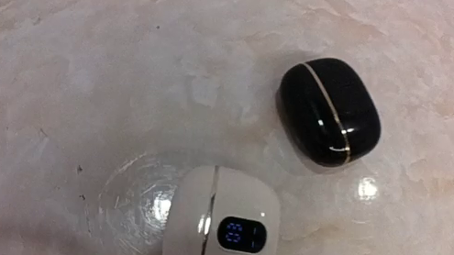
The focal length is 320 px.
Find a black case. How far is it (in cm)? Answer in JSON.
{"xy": [328, 112], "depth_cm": 14.0}
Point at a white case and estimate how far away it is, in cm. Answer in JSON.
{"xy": [218, 231], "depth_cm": 11.8}
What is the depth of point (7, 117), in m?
0.135
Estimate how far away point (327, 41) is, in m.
0.181
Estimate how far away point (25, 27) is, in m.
0.149
